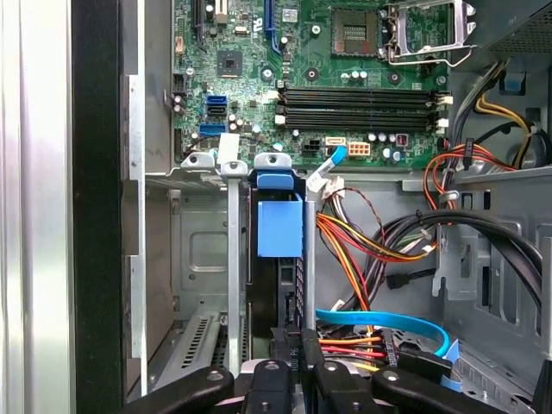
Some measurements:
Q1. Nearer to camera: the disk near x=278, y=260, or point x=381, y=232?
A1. disk near x=278, y=260

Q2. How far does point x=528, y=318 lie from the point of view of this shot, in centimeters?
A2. 21.8

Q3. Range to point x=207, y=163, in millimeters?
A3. 154

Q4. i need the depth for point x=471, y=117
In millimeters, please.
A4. 319

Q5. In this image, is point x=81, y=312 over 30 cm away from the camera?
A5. No.

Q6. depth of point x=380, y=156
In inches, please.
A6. 11.9

